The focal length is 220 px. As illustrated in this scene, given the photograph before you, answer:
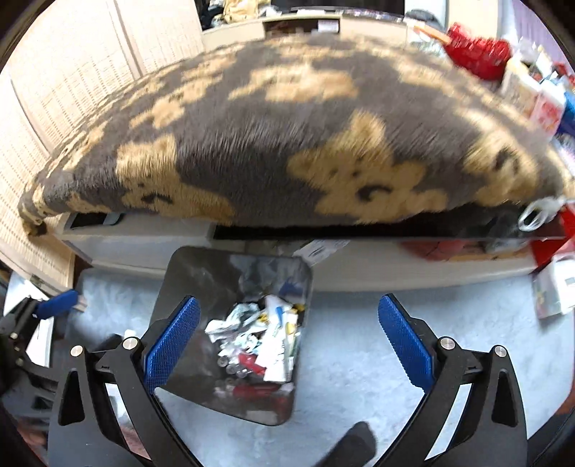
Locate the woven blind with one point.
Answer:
(72, 72)

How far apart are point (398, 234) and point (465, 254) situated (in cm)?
27.1

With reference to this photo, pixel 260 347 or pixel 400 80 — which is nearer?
pixel 400 80

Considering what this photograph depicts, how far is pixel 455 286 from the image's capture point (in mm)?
427

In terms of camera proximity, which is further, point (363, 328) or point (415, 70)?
point (363, 328)

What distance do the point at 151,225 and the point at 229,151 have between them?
268 millimetres

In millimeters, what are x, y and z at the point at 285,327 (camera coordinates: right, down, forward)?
(-2, 162, 370)

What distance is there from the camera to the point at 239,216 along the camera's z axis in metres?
0.212

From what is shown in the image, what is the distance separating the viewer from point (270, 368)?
0.353 m

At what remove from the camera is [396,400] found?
324 millimetres

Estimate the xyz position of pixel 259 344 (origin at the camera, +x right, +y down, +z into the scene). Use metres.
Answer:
(-0.053, 0.207, 0.384)

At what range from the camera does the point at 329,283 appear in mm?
460

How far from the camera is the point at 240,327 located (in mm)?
405

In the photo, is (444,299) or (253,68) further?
(444,299)

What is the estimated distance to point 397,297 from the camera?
0.440m

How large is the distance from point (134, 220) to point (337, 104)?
0.380 metres

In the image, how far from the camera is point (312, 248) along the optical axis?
1.375 ft

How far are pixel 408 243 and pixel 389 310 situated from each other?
34.3cm

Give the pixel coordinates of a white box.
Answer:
[561, 287]
